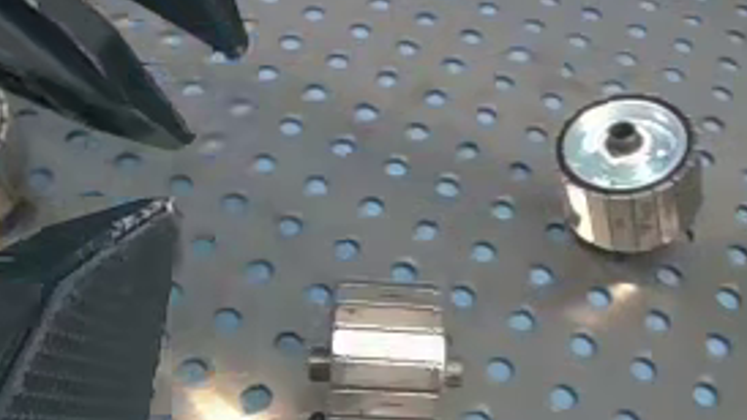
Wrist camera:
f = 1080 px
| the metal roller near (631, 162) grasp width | 3 centimeters |
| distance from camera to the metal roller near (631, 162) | 27 centimeters |
